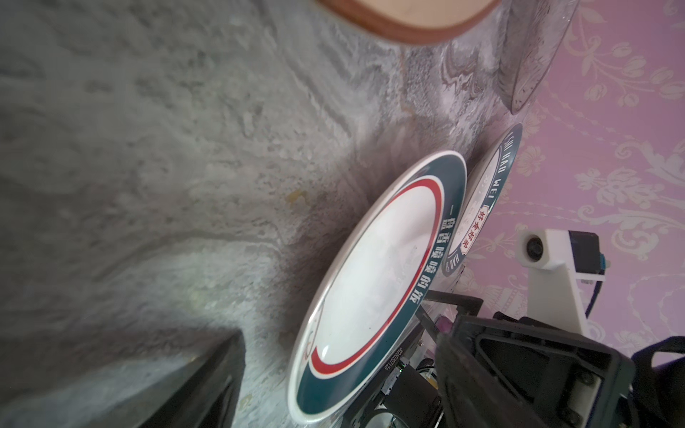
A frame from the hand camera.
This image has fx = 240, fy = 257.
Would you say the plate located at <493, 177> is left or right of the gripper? right
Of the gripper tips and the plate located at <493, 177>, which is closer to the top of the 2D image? the plate located at <493, 177>
